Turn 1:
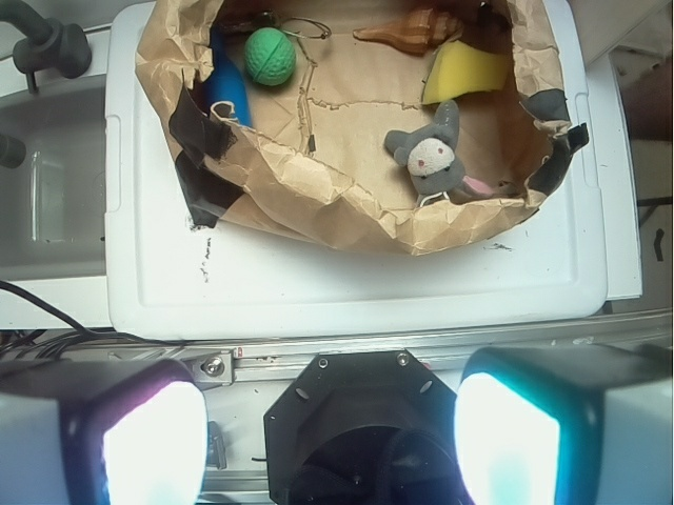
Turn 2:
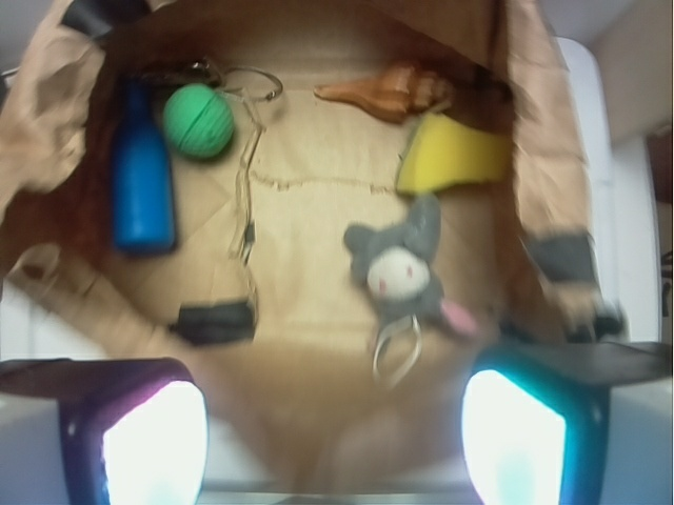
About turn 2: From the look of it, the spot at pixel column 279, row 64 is 24 cm from the camera.
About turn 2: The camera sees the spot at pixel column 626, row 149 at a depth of 22 cm.
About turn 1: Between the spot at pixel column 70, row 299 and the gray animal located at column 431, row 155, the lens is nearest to the gray animal located at column 431, row 155.
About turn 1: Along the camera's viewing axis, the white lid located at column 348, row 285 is 28 cm out.
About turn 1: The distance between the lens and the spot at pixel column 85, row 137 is 31 cm.
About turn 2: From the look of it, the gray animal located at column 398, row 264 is 19 cm from the camera.
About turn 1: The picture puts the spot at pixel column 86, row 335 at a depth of 30 cm.
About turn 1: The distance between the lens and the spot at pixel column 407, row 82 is 29 cm.
